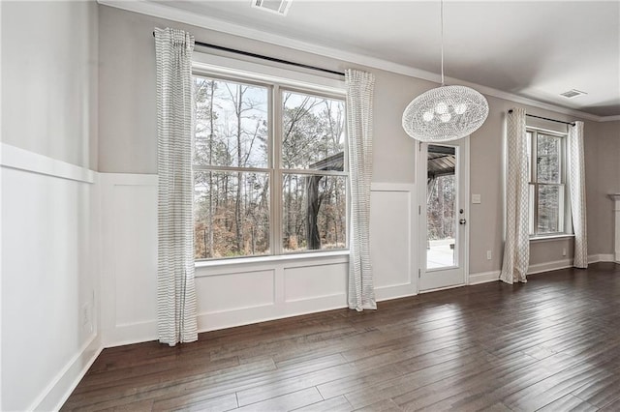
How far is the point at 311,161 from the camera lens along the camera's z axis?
304 centimetres

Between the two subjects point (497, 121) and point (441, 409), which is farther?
point (497, 121)

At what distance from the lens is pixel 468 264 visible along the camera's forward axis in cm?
396

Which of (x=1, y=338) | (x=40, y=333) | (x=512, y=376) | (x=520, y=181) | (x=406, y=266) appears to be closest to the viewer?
(x=1, y=338)

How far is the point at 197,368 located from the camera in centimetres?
195

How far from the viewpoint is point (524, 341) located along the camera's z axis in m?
2.33

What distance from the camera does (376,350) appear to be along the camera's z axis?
85.9 inches

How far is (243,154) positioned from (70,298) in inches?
67.3

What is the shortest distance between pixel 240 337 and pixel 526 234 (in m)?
4.30

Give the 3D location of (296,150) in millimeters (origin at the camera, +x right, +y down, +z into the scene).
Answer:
(-139, -594, 2980)

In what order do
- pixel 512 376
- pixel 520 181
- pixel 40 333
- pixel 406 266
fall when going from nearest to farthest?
1. pixel 40 333
2. pixel 512 376
3. pixel 406 266
4. pixel 520 181

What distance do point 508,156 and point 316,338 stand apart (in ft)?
12.9

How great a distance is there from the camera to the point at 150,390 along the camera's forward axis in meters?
1.72

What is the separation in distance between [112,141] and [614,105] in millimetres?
7376

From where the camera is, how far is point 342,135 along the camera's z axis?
3172mm

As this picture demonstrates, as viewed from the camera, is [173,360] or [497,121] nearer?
[173,360]

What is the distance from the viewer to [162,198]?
2.26 metres

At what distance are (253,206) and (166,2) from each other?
1.86 metres

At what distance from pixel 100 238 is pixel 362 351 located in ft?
7.29

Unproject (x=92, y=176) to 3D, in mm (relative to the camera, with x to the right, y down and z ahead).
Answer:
(-1616, -220, 2078)

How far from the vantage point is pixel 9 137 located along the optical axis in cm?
121

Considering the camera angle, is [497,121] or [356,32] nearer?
[356,32]

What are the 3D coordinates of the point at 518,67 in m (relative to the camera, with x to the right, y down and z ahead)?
(2.53, -1.69, 3.39)
